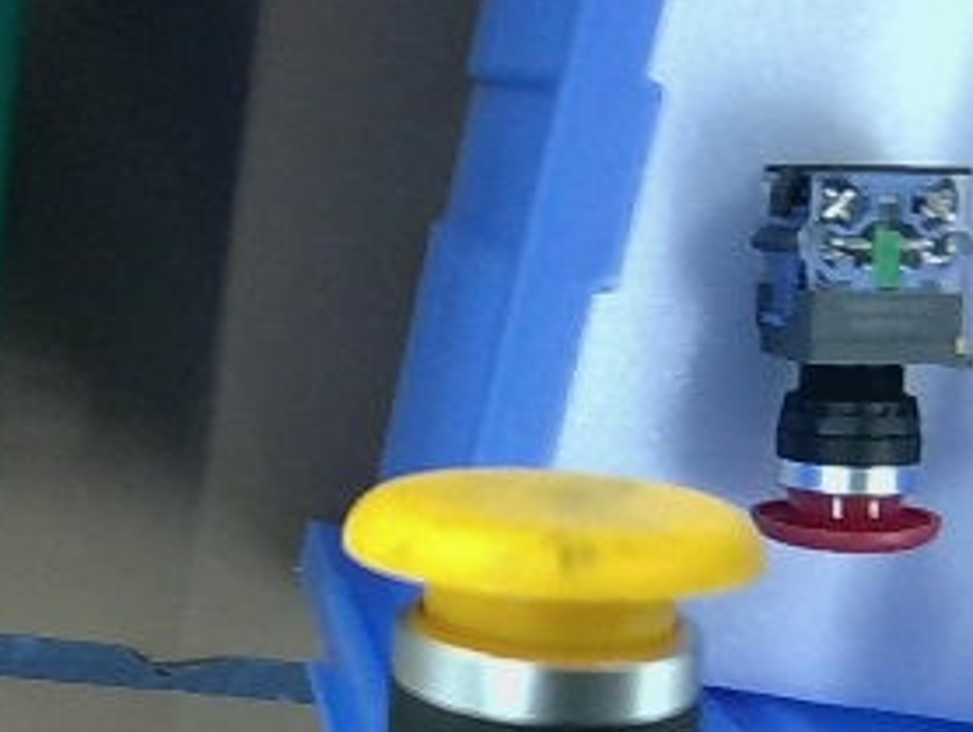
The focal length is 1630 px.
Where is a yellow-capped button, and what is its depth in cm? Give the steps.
Location: (547, 565)
Edge pixels: (343, 539), (732, 587)
Size in the image = √((732 − 343)² + (587 − 539)²) = 392 px
Actual size ≈ 3.9 cm
Depth = focal length × actual size ÷ size in the image = 1630 × 3.9 ÷ 392 = 16.2 cm
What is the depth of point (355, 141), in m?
0.359
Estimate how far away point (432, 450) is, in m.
0.325
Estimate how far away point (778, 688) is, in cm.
37.4
